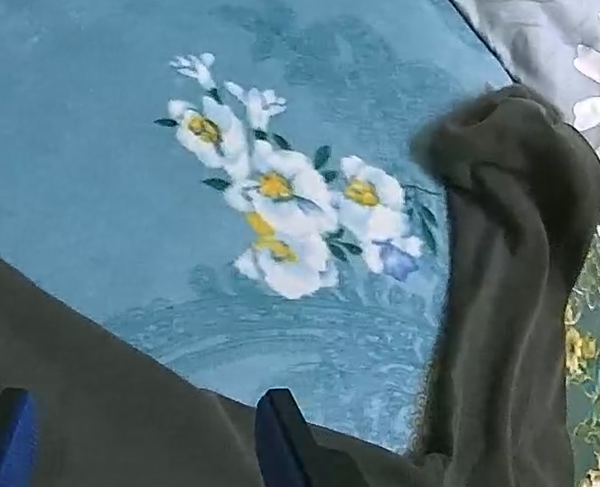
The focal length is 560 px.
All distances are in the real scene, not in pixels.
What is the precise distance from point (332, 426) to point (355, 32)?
0.34 m

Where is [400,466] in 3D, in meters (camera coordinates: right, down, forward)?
(0.090, 0.176, 0.424)

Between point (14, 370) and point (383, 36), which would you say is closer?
point (14, 370)

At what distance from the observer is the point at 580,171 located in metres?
0.48

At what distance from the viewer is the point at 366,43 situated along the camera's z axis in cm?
49.0

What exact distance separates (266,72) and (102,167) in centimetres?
15.7

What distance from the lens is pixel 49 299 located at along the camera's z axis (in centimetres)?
32.1

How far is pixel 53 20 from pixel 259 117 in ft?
0.56

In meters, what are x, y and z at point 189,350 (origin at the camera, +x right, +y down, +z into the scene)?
(-0.072, 0.071, 0.361)

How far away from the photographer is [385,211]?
1.511ft

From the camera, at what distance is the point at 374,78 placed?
0.48 metres

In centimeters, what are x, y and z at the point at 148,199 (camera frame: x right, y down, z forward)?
(-10.2, -3.0, 36.6)

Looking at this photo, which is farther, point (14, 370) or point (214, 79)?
point (214, 79)

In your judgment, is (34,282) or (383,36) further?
(383,36)

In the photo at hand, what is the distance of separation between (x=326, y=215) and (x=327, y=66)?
0.13 meters

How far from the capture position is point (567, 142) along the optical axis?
48.0 cm

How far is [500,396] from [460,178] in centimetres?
19.7

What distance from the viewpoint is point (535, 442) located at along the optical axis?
511mm

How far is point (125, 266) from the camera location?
35.0cm

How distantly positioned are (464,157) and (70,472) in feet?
1.38

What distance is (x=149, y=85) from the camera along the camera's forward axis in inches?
15.02
